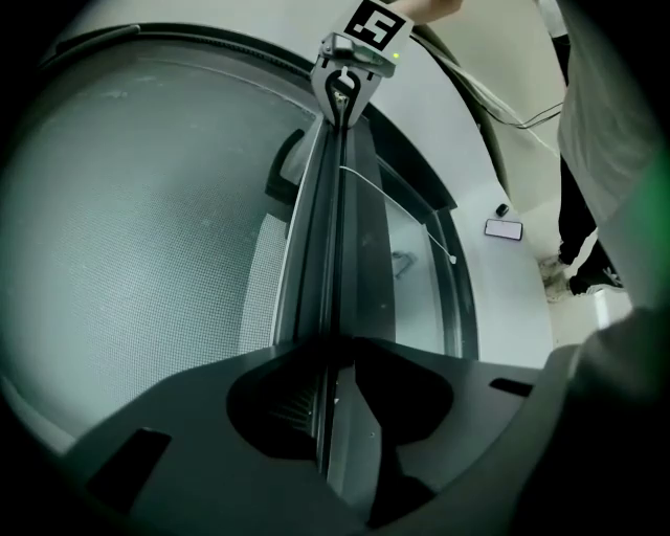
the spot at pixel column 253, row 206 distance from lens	0.18m
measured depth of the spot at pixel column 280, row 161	0.17m
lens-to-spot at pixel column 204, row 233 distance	0.14m
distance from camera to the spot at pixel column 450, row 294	0.60m
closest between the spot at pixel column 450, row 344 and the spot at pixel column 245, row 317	the spot at pixel column 245, row 317
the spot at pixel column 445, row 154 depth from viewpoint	0.52m
